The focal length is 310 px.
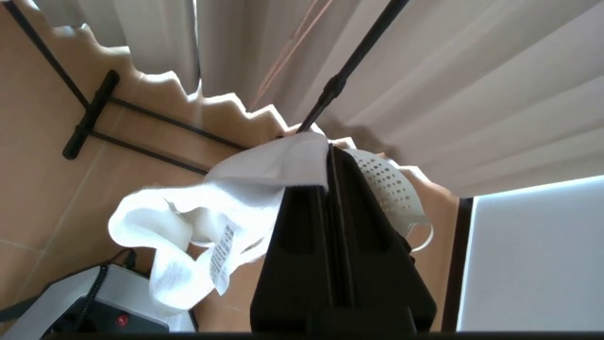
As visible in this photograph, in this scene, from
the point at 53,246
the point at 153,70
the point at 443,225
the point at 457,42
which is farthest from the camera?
the point at 443,225

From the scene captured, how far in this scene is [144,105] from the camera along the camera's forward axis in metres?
1.296

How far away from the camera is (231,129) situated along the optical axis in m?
1.374

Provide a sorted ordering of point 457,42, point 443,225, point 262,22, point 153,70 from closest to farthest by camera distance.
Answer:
1. point 457,42
2. point 262,22
3. point 153,70
4. point 443,225

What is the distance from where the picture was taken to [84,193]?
1.149 m

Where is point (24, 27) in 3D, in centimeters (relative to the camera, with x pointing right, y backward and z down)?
(-69.1, -75.7, -36.3)

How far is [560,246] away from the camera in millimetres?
1078

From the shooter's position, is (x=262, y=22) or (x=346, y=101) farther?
(x=346, y=101)

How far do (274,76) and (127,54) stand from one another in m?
0.697

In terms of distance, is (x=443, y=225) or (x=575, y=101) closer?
(x=575, y=101)

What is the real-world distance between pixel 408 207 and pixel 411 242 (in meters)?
0.141

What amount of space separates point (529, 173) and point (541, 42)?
68.3cm

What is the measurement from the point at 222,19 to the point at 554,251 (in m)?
1.373

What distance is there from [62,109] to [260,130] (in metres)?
0.792

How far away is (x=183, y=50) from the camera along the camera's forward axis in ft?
3.508

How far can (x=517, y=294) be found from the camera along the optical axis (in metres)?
1.163

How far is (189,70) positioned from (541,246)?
4.898 ft

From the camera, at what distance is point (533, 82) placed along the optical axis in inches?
29.95

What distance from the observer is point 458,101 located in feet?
3.015

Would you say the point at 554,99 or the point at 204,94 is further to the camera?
the point at 204,94

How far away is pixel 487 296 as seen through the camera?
4.210 feet

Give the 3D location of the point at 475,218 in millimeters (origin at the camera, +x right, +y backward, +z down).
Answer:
(857, -1489, 226)

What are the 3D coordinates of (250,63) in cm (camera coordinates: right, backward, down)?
(-17.4, -107.5, -38.3)
